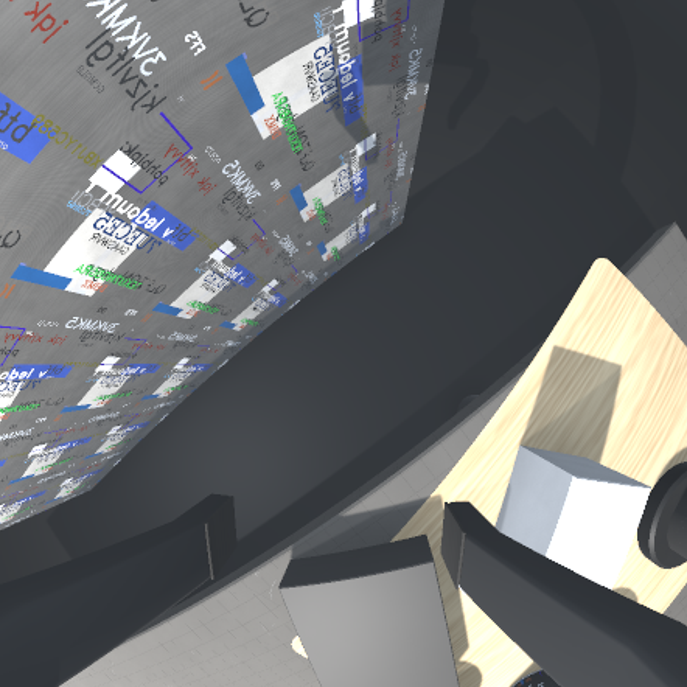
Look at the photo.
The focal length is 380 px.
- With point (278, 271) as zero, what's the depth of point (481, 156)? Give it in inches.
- ~10.2 inches
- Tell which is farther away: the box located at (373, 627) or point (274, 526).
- Point (274, 526)
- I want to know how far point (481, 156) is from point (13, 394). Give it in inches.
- ~45.6 inches
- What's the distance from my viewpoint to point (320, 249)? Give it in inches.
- ~29.1 inches
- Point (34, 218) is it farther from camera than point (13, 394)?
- No
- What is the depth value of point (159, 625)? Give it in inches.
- ~9.3 inches
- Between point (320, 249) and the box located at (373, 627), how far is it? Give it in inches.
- ~26.0 inches
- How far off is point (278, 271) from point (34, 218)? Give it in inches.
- ~19.4 inches
